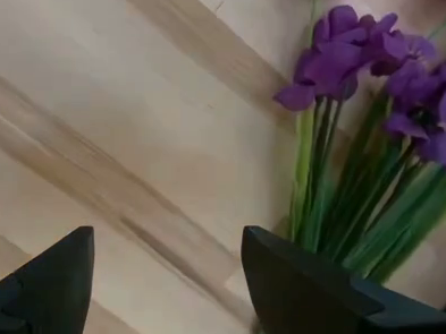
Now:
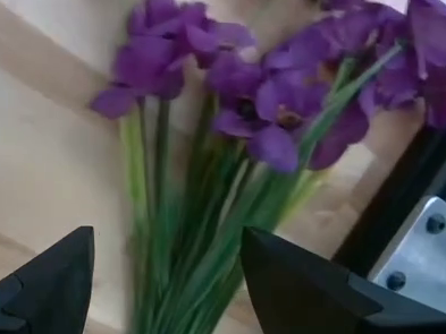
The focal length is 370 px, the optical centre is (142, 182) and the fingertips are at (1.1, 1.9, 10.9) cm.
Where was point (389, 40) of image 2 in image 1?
out of view
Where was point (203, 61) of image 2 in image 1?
[387, 67]
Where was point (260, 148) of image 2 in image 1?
[436, 150]
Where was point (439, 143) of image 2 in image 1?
out of view
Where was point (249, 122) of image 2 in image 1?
[422, 127]
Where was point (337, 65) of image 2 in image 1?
out of view
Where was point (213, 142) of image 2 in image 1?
[376, 143]
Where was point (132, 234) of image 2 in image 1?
[287, 215]
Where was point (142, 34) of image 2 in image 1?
[330, 40]
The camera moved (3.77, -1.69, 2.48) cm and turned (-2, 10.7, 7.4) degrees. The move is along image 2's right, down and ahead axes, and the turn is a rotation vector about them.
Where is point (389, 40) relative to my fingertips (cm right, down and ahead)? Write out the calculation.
In image 1: out of view, so can't triangulate
Depth ≈ 13.5 cm
Right of the camera ≈ 9.2 cm
Down from the camera ≈ -5.3 cm
From the fingertips = (right, down, depth) - fingertips = (9.2, -5.3, 13.5) - (1.1, 1.9, 10.9) = (8.1, -7.2, 2.6) cm
Between the fingers? no
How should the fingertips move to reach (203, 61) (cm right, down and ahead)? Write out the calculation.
In image 1: (387, 67)
Lens distortion: small
Without the rotation = (387, 67) rotated by (2, -10.7, -7.4) degrees = (284, 40)
Parallax in x = 284 - 203 = 81 px
Pixels from centre = 284 - 142 = 142 px
Depth = (focal length × move right - pixels from centre × move ahead) / parallax = (370 × 3.77 - 142 × 2.48) / 81 = (1394.9 - 352.16) / 81 = 1042.74 / 81 = 12.9 cm
Right of the camera = (x - centre x) × depth / focal length = (203 - 142) × 12.9 / 370 = 2.1 cm
Down from the camera = (y - centre y) × depth / focal length = (61 - 182) × 12.9 / 370 = -4.2 cm
From the fingertips = (right, down, depth) - fingertips = (2.1, -4.2, 12.9) - (1.1, 1.9, 10.9) = (1.0, -6.1, 2.0) cm
Between the fingers? no
